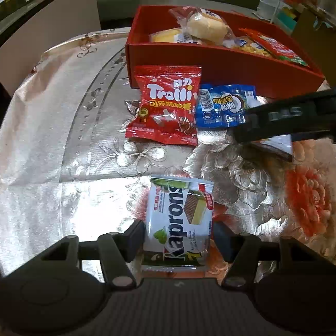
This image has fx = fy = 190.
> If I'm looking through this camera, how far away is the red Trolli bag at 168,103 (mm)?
The camera is 197 mm from the red Trolli bag at 168,103.
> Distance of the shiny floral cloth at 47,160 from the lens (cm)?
It's 19 cm away.
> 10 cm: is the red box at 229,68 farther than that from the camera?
Yes.
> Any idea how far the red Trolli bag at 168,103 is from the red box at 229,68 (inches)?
It's about 4 in.
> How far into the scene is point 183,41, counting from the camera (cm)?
Looks like 24 cm.
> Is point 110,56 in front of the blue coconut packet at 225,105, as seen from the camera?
No.
